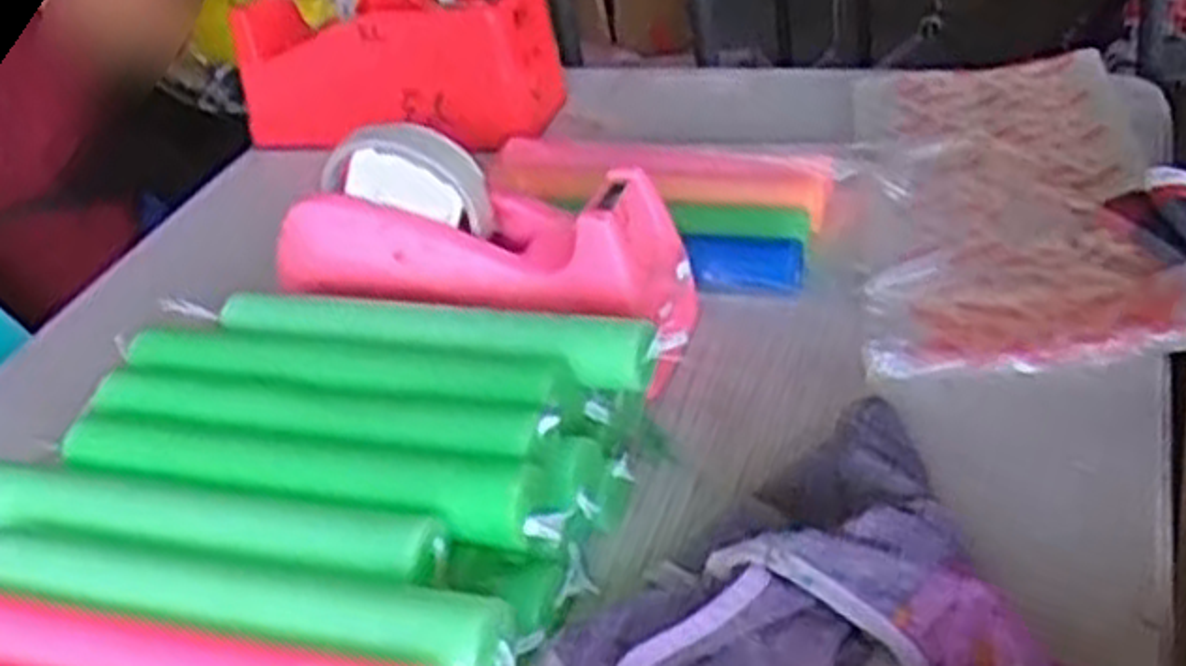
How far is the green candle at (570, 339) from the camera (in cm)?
53.2
